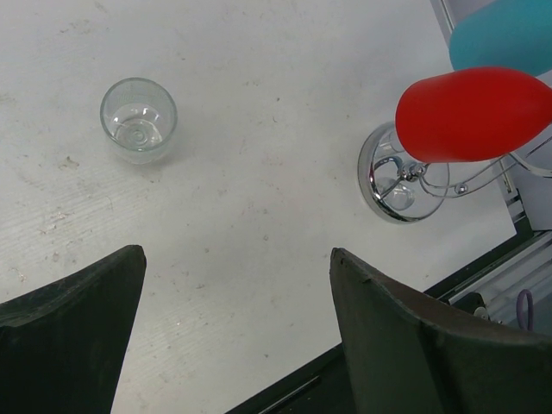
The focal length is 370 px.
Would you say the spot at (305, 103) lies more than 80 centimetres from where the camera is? no
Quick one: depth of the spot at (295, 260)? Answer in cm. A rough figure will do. 50 centimetres
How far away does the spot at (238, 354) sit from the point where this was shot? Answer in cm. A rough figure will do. 46 centimetres
